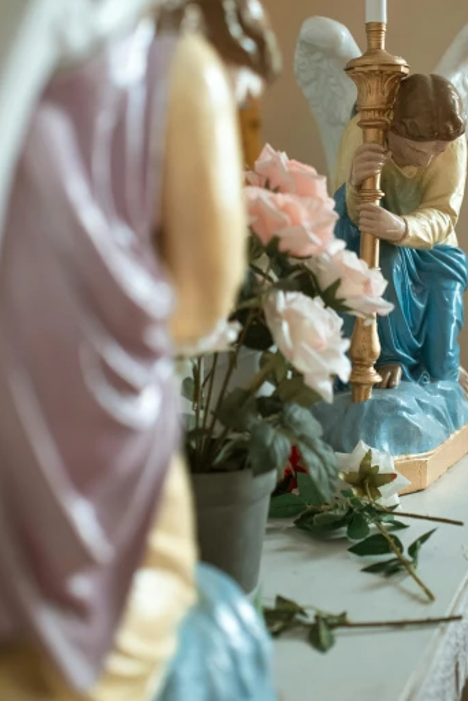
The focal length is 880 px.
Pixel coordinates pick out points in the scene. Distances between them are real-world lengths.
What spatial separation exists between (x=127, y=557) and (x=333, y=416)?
2.43 feet

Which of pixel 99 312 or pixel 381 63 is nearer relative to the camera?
pixel 99 312

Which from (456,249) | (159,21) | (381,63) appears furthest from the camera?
(456,249)

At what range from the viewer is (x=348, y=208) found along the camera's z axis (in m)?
1.18

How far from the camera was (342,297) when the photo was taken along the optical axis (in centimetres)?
73

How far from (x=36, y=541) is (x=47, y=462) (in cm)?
4

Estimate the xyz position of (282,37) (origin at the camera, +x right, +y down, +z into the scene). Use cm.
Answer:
(13, -81, 222)

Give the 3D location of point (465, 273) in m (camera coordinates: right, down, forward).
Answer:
(0.36, -0.12, 1.35)

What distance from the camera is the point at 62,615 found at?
39 cm

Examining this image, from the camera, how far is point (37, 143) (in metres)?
0.36

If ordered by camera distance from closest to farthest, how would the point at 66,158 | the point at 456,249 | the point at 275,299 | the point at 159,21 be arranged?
the point at 66,158, the point at 159,21, the point at 275,299, the point at 456,249

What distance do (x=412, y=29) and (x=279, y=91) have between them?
14.7 inches

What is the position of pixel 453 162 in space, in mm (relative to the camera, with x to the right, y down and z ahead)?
(332, -284, 1304)

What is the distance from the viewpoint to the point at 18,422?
14.4 inches

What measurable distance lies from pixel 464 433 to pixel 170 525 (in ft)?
3.01

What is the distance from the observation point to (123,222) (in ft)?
1.30

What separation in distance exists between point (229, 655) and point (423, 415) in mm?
714

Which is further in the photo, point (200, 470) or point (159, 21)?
point (200, 470)

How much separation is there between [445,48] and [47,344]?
6.24 feet

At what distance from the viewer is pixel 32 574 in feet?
1.26

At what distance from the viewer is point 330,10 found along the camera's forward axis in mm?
2157

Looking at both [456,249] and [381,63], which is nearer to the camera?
[381,63]

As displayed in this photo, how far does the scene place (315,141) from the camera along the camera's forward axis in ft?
7.30
